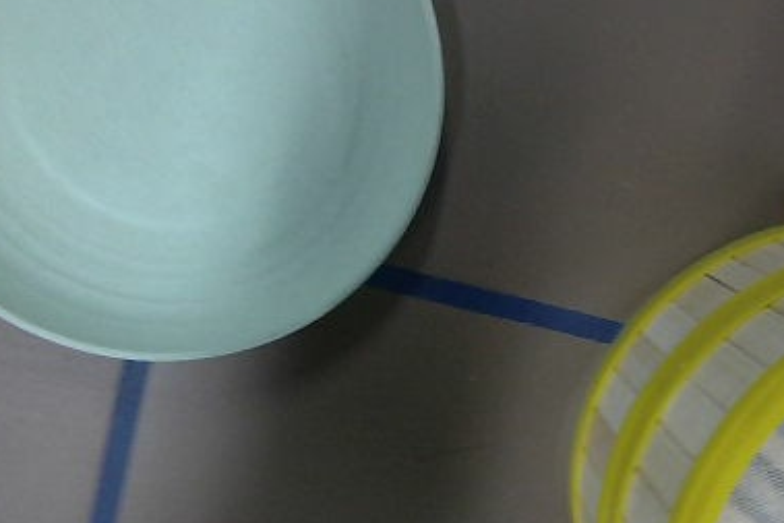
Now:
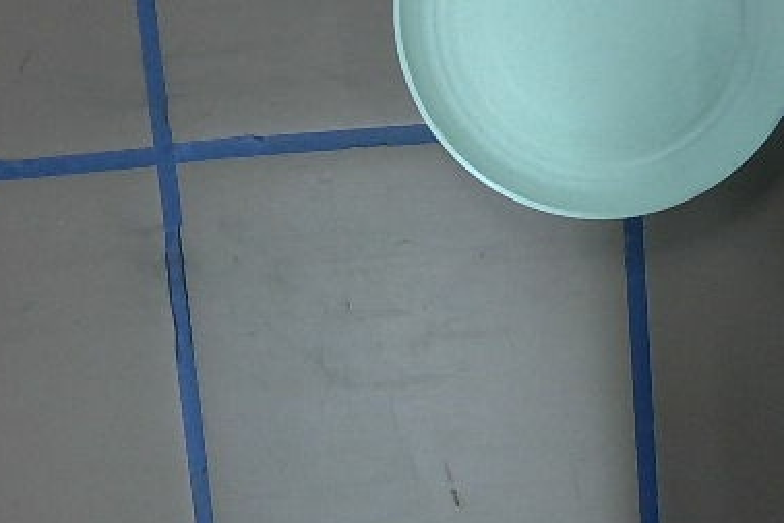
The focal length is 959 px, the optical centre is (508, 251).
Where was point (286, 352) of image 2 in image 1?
out of view
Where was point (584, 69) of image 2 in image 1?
[129, 138]
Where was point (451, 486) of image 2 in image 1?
out of view
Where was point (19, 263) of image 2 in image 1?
out of view
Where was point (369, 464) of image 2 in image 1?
out of view
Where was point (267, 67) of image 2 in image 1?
out of view
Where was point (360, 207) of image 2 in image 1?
out of view
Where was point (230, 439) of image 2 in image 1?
out of view
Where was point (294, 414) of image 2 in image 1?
out of view
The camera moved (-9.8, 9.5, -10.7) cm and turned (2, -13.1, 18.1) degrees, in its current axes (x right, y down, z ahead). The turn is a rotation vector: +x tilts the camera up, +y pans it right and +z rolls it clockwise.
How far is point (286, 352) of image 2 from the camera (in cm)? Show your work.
Same point in image 1: out of view, so can't triangulate
Depth ~ 50.9 cm
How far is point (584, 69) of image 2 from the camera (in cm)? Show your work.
Same point in image 1: (129, 138)
Lens distortion: small
Corrected for the turn = (129, 138) rotated by (-2, 13.1, -18.1) degrees = (353, 260)
Disparity in x = 353 - 584 = -231 px
Pixels from centre = 353 - 508 = -155 px
Depth = (focal length * move right - pixels from centre * move ahead) / disparity = (959 * (-9.8) - (-155) * (-10.7)) / (-231) = (-9398.2 - 1658.5) / (-231) = -11056.7 / (-231) = 47.9 cm
